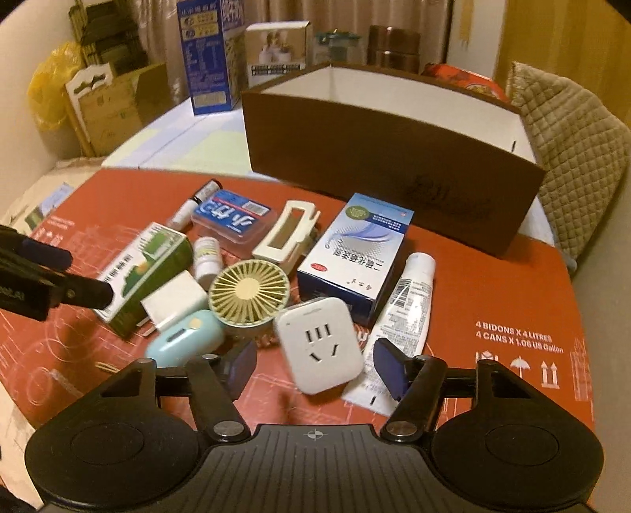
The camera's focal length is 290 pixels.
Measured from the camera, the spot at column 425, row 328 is 21.9 cm away.
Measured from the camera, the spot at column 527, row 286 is 26.0 cm away.
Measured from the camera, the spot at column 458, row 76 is 45.6 cm away.
